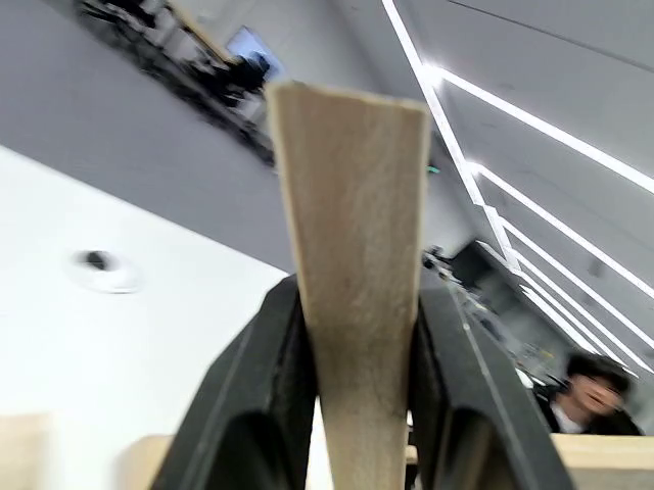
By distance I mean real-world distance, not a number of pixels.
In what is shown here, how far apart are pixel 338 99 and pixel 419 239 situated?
0.095 ft

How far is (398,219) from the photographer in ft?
0.19

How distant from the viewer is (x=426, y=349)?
61mm

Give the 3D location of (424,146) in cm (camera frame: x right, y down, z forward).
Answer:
(1.6, -2.1, 5.5)

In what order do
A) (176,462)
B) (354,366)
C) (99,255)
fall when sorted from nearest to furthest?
(176,462)
(354,366)
(99,255)

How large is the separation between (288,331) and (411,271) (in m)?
0.03

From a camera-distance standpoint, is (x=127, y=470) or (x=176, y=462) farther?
(x=127, y=470)

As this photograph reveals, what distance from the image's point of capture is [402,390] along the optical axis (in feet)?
0.24

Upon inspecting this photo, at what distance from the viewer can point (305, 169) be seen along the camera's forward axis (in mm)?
56

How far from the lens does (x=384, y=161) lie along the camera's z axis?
56mm

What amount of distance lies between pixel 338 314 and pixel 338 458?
4.9cm

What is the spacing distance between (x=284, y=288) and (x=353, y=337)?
0.069ft

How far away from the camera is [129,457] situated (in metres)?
0.23

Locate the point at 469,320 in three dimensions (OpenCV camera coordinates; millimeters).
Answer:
(29, 13, 68)

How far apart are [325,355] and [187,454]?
0.03 metres

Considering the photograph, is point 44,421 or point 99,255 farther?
point 99,255

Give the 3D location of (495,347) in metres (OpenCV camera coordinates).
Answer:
(0.031, 0.017, 0.060)

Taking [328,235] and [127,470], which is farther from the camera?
[127,470]

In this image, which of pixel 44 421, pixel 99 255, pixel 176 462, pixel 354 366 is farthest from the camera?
pixel 99 255

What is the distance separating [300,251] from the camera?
0.06 m

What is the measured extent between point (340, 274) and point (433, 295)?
0.03 meters

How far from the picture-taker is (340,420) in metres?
0.08

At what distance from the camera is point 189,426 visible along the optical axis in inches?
2.02
